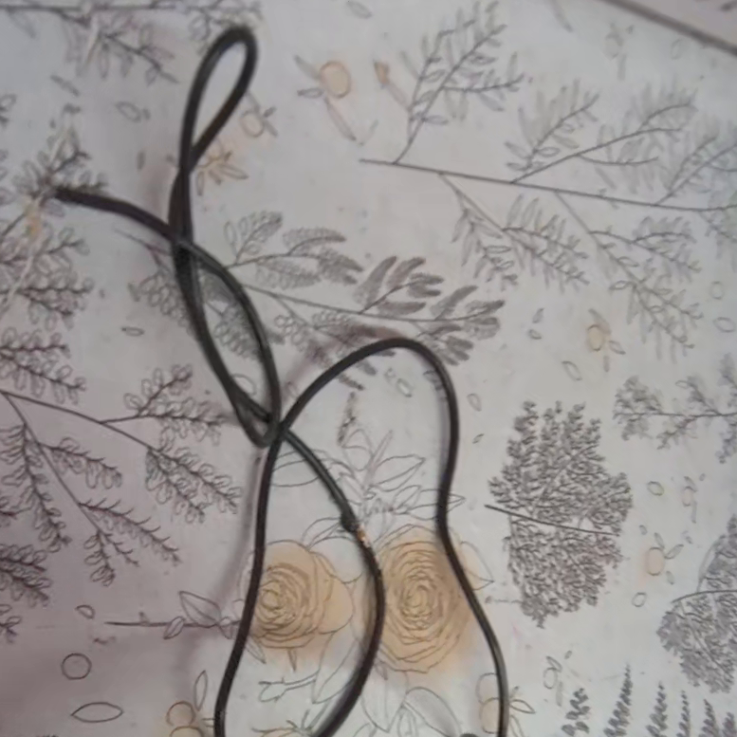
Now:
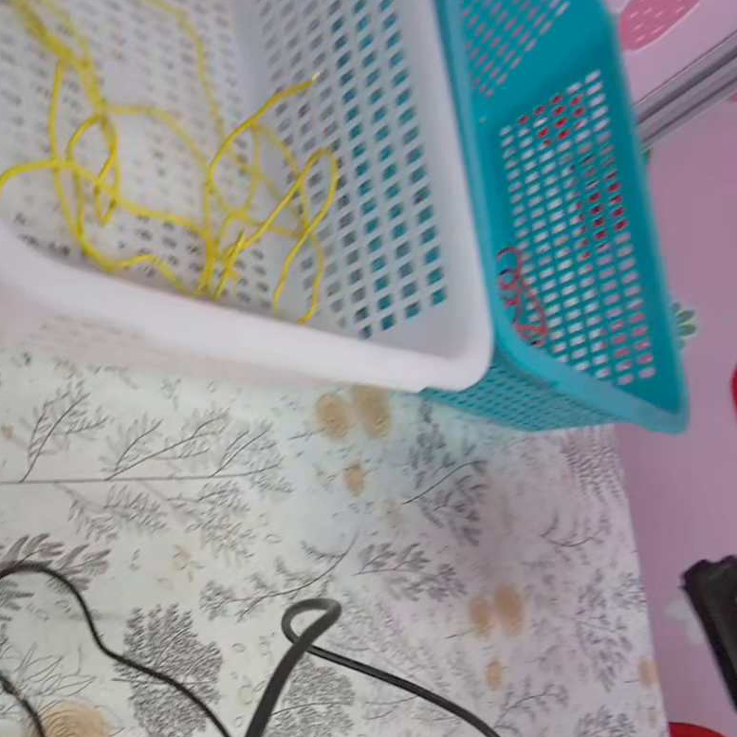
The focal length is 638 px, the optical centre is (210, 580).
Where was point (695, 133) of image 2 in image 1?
out of view
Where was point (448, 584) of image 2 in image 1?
out of view
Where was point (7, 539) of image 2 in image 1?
[367, 256]
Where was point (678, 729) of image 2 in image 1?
out of view
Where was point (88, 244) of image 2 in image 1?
out of view
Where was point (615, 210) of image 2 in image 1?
out of view
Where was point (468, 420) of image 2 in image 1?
out of view
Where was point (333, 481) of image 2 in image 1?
out of view
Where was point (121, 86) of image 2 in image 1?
out of view
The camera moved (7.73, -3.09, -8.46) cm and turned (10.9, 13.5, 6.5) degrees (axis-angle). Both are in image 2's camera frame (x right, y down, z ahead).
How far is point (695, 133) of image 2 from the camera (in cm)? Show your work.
In image 1: out of view, so can't triangulate
Estimated depth ≈ 65.5 cm
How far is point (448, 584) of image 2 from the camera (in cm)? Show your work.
In image 1: out of view, so can't triangulate
Estimated depth ≈ 43.9 cm
